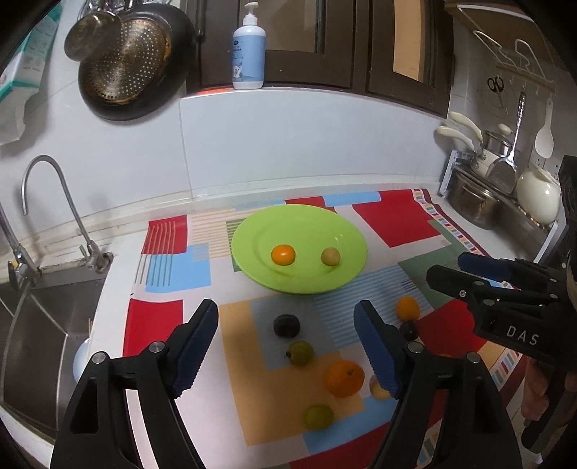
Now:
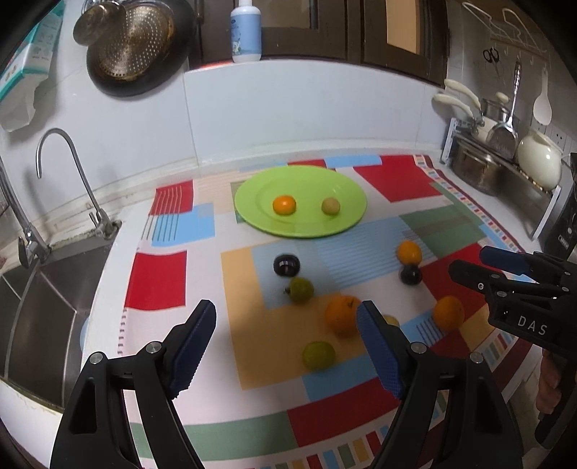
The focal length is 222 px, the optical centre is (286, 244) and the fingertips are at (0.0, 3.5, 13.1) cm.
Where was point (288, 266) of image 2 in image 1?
[288, 328]
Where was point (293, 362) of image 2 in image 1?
[293, 421]
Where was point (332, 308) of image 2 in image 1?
[331, 373]
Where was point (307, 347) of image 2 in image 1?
[307, 410]
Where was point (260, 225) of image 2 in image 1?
[258, 278]
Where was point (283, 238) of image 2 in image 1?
[282, 294]
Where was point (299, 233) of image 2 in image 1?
[298, 289]
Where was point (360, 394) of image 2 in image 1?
[356, 447]
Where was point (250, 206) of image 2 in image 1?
[248, 253]
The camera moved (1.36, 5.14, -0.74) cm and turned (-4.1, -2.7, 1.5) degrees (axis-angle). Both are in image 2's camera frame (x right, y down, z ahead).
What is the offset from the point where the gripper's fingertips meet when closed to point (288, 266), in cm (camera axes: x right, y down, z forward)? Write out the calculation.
In image 1: (288, 328)
Lens distortion: too large to triangulate
Estimated depth ≈ 24.4 cm
Right of the camera = (x − centre x) × depth / focal length = (288 − 286) × 24.4 / 222 = 0.2 cm
Down from the camera = (y − centre y) × depth / focal length = (266 − 244) × 24.4 / 222 = 2.4 cm
From the fingertips = (right, down, depth) − fingertips = (0.2, 2.4, 24.4) − (0.0, 3.5, 13.1) = (0.2, -1.1, 11.3) cm
Would closing now pinch that exact spot? no
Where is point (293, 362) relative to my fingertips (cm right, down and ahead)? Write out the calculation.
In image 1: (293, 421)
Lens distortion: too large to triangulate
Estimated depth ≈ 18.5 cm
Right of the camera ≈ 0.6 cm
Down from the camera ≈ 10.8 cm
From the fingertips = (right, down, depth) − fingertips = (0.6, 10.8, 18.5) − (0.0, 3.5, 13.1) = (0.6, 7.3, 5.4) cm
Would closing now pinch that exact spot? no
